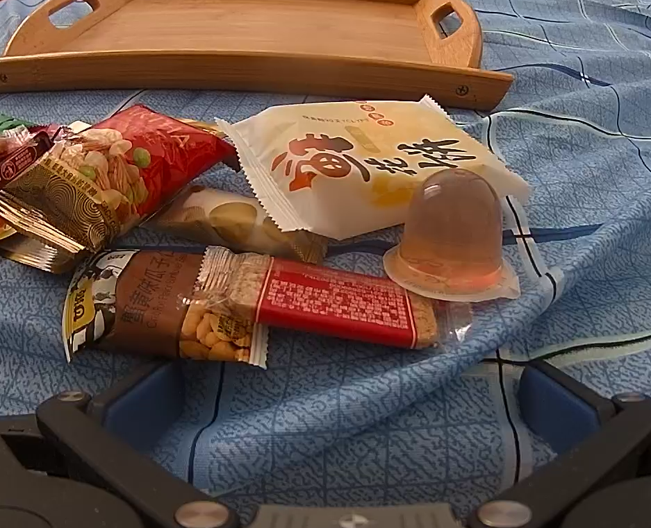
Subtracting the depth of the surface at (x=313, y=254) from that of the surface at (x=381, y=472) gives -0.054 metres.
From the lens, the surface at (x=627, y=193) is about 0.237 metres away.
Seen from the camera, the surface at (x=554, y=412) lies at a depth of 0.108 metres.
